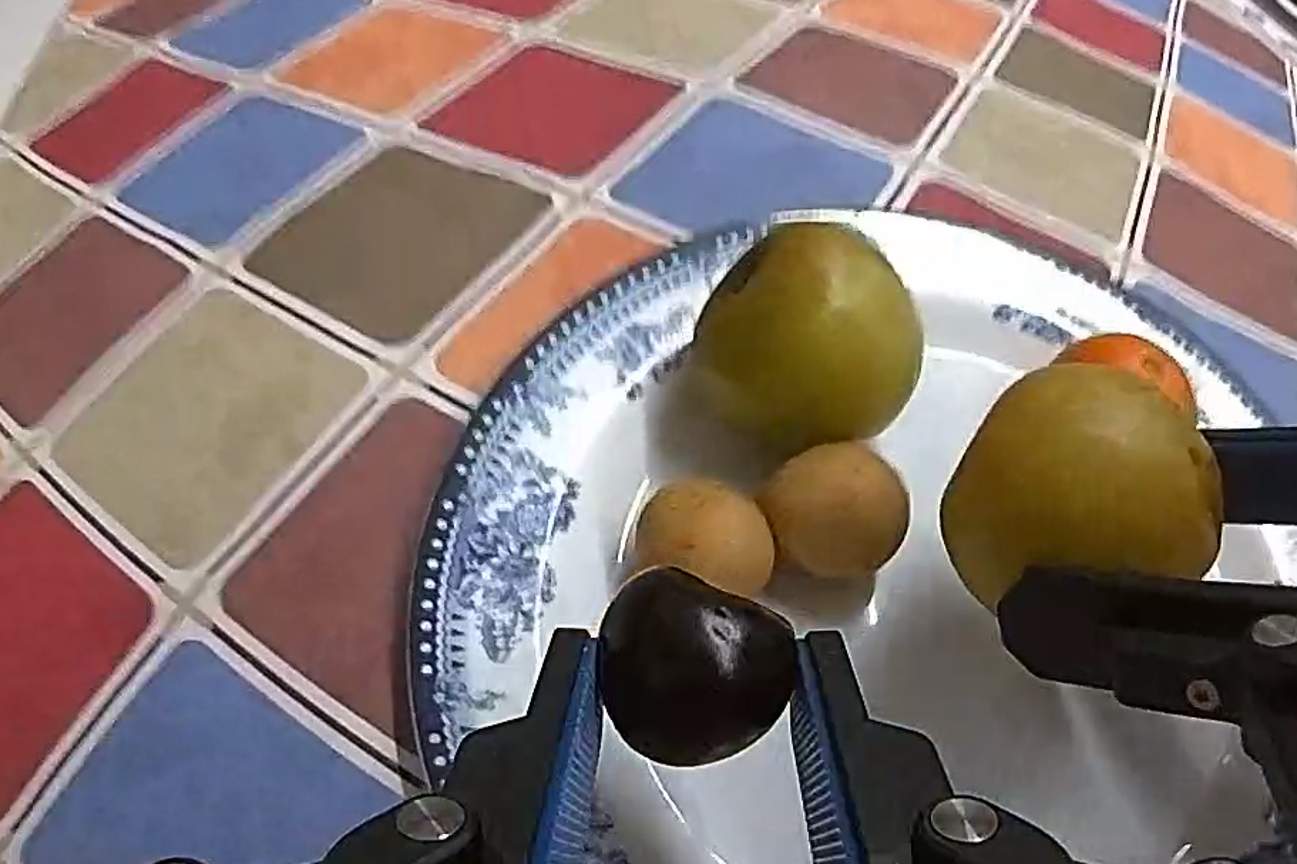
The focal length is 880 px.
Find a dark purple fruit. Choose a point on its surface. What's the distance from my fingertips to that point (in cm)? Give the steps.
Where the fingertips would meet: at (693, 663), depth ~ 13.1 cm
Dark purple fruit: at (699, 672), depth ~ 11.0 cm
Forward = object depth - fingertip depth = 11.0 - 13.1 = -2.1 cm
Right of the fingertips ~ 0.1 cm
Down from the fingertips ~ -0.4 cm
Straight-line distance = sqrt(forward**2 + right**2 + down**2) = sqrt((-2.1)**2 + 0.1**2 + (-0.4)**2) = 2.1 cm
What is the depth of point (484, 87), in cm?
28.1
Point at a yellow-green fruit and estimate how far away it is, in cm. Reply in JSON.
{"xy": [809, 338], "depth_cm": 16.6}
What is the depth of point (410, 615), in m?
0.16
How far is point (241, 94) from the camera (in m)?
0.28
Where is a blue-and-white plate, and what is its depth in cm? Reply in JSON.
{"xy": [493, 523], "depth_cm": 17.2}
